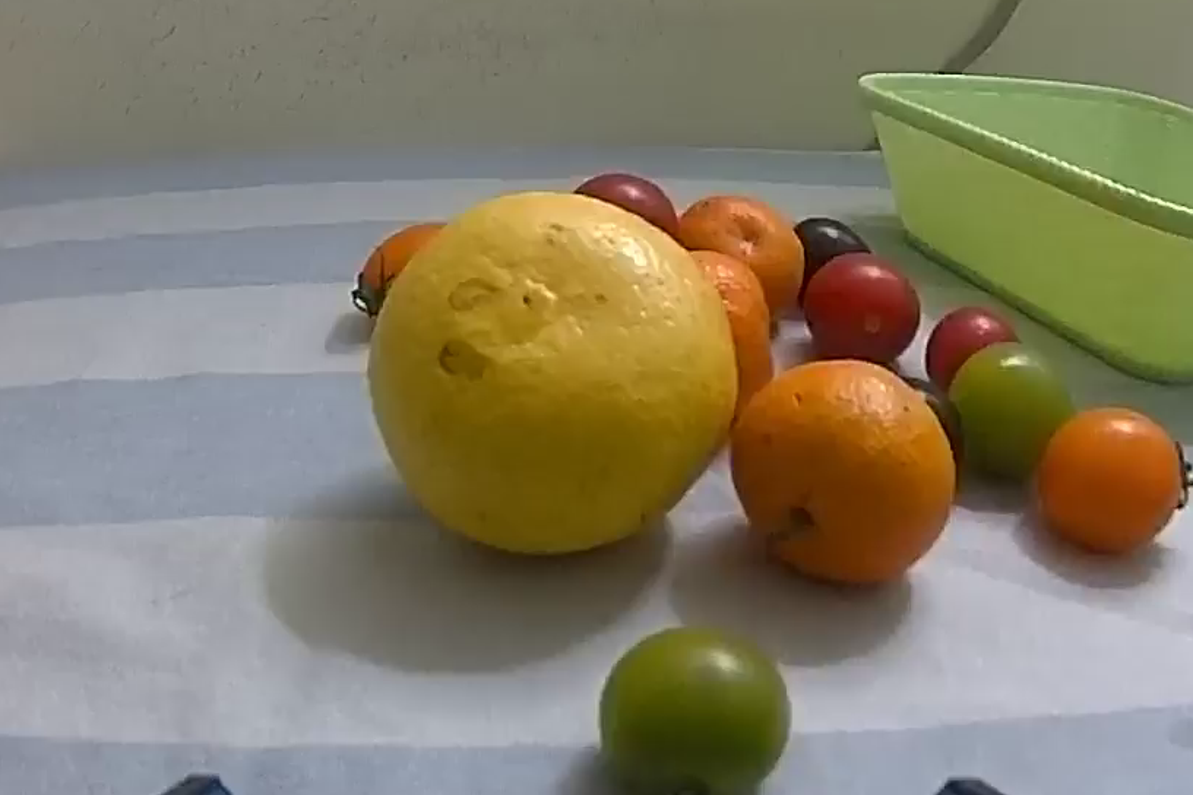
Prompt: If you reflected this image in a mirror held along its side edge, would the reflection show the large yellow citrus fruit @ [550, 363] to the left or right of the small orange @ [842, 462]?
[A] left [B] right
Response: [B] right

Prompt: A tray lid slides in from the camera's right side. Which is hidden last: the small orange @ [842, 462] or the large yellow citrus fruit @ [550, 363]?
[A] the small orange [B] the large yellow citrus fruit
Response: [B] the large yellow citrus fruit

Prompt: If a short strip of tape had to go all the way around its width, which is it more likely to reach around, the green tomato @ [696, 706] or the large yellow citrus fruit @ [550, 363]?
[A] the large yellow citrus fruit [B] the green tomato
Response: [B] the green tomato

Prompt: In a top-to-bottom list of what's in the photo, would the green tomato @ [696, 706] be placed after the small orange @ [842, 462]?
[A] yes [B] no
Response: [A] yes

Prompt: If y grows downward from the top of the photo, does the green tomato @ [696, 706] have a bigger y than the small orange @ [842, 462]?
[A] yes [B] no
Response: [A] yes

